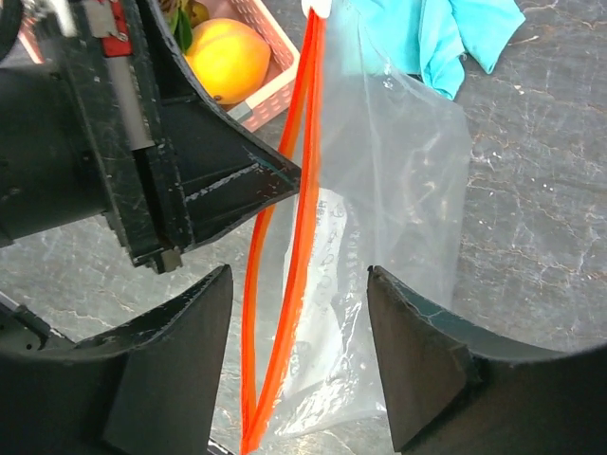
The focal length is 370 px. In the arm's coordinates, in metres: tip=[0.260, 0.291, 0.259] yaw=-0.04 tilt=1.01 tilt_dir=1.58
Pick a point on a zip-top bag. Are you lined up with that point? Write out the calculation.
Zip-top bag: at (399, 190)
Where the gripper would land if lowered vertically: (320, 272)
Error right in the picture ≈ 0.083 m
Error up in the picture ≈ 0.085 m
Picture right, in the arm's axes = (cos(yaw), sin(yaw)) = (cos(-0.04), sin(-0.04)) = (0.999, -0.040)
Picture up, in the arm's axes = (-sin(yaw), cos(yaw)) = (0.040, 0.999)
Move = error right × picture right + error up × picture up = 0.083 × (0.999, -0.040) + 0.085 × (0.040, 0.999) = (0.086, 0.082) m
New position = tip + move = (0.260, 0.291) + (0.086, 0.082) = (0.346, 0.373) m
Length of the move = √(0.086² + 0.082²) = 0.119 m
Lined up (within 0.02 m)? 0.119 ≥ 0.02, so no
